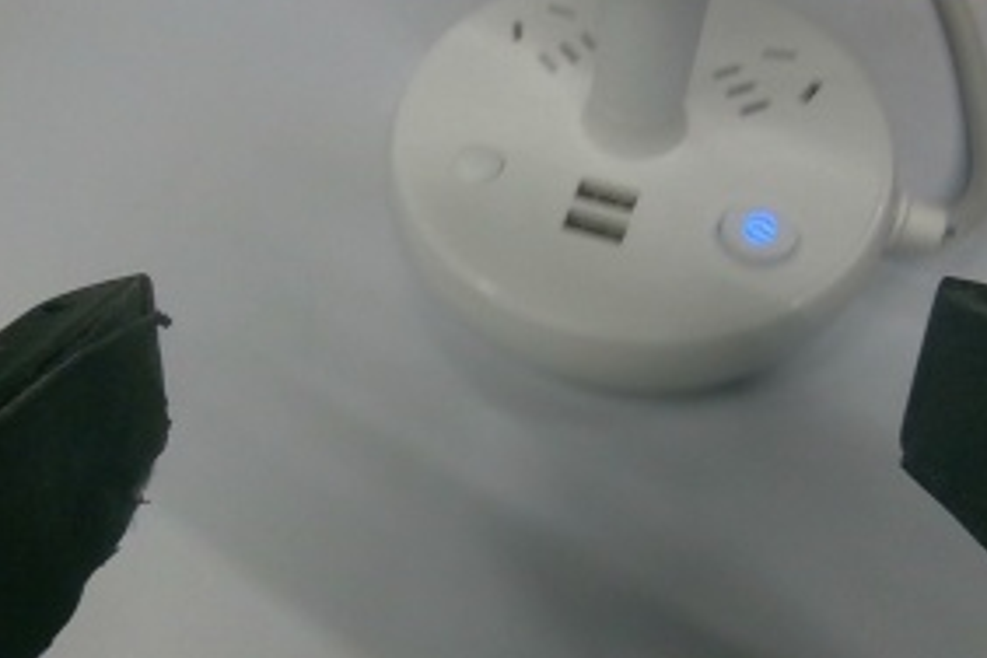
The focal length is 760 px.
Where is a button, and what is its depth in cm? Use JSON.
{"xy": [757, 232], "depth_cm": 16.0}
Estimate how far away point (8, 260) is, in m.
0.212
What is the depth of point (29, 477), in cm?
6.4
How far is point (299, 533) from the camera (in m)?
0.165
